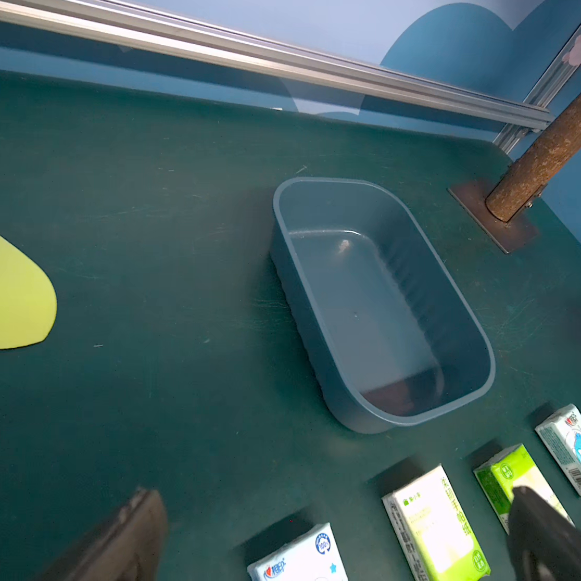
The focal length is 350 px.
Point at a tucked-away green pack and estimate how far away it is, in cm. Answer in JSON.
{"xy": [510, 471], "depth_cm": 30.0}
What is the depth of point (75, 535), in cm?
19.6
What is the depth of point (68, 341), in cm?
24.6
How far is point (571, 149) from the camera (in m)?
0.502
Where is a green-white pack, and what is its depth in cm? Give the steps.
Location: (444, 556)
Endpoints: (403, 549), (466, 519)
Size in the image = sqrt((466 - 403)**2 + (549 - 519)**2) = 70 px
Actual size ~ 5.2 cm
Depth = focal length * actual size / size in the image = 350 * 5.2 / 70 = 26.0 cm
